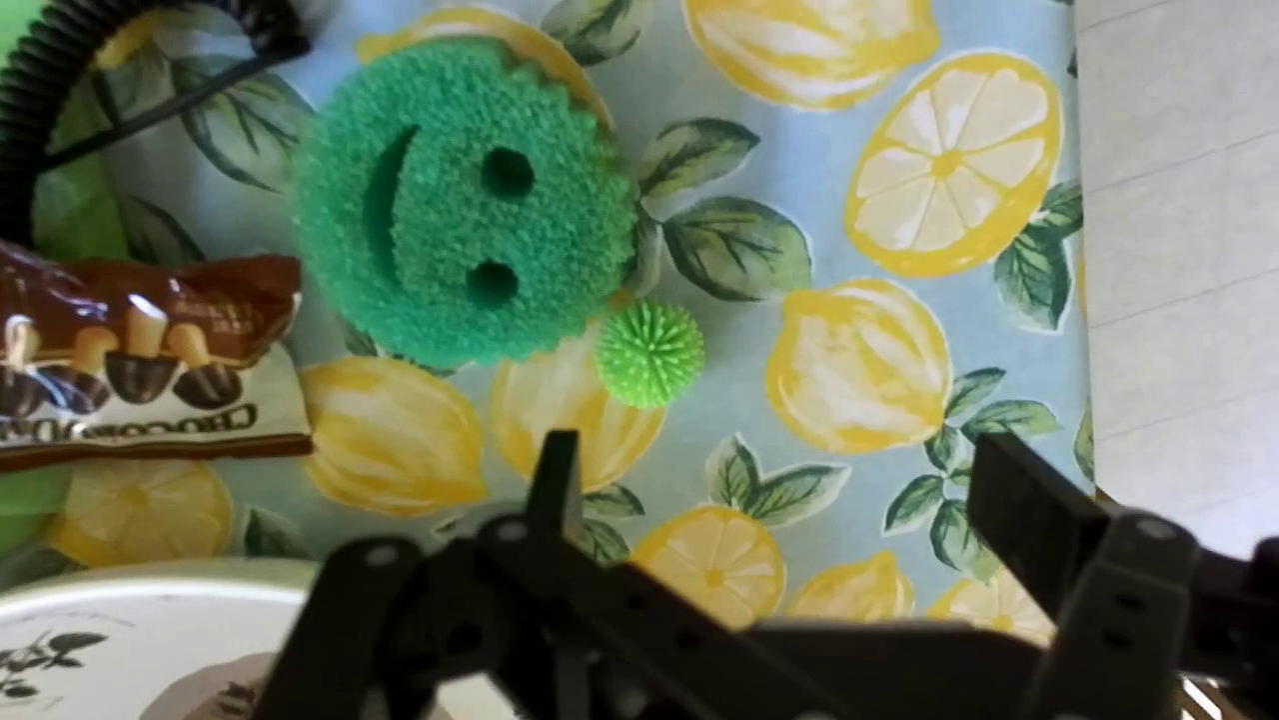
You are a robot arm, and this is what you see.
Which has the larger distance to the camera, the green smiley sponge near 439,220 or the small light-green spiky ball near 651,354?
The small light-green spiky ball
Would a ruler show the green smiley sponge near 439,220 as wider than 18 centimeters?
No
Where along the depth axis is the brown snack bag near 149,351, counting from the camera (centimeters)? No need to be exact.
Roughly 24 centimeters
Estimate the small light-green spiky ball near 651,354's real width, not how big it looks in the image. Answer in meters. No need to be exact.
Roughly 0.04 meters
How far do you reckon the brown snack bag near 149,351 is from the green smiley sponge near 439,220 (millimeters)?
Roughly 108 millimeters
